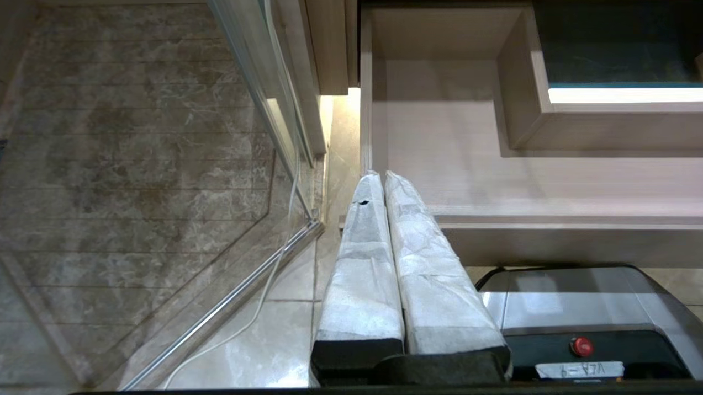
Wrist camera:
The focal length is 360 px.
The camera is separated from the spot at <114, 21> by 95.2 centimetres.
The spot at <682, 130> appears at a camera distance of 50.8 centimetres.
Looking through the camera, the spot at <506, 274> is about 50.5 centimetres away.
